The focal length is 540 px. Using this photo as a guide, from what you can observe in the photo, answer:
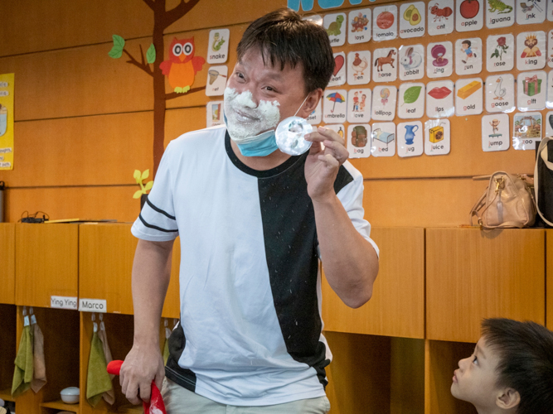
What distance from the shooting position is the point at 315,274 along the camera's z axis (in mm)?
1334

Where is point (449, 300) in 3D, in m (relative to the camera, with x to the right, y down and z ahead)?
(0.74, 0.40, 2.29)

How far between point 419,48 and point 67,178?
251cm

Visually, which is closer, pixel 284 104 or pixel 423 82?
pixel 284 104

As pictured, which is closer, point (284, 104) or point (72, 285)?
point (284, 104)

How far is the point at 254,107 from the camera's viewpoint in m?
1.30

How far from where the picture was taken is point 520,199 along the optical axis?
2244mm

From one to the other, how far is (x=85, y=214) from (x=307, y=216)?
9.18 feet

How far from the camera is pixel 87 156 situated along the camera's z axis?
3740 mm

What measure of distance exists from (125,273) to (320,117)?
138 cm

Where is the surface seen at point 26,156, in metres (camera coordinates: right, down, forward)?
(-1.83, -0.37, 3.96)

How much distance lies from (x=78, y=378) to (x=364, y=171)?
2318 millimetres

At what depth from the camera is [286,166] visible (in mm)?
1339

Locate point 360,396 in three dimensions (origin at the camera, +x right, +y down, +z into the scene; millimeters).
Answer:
(416, 942, 2688)

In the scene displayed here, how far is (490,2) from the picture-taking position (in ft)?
8.88

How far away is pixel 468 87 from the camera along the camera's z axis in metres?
2.74

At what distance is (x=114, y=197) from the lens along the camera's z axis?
3633 millimetres

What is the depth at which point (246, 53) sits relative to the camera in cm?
130

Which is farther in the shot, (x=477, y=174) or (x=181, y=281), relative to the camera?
(x=477, y=174)

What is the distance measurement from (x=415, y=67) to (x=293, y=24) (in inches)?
67.4

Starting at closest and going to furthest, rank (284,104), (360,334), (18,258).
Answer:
1. (284,104)
2. (360,334)
3. (18,258)

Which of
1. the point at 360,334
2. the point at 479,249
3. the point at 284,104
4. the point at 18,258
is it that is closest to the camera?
the point at 284,104

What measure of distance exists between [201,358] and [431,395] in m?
1.46
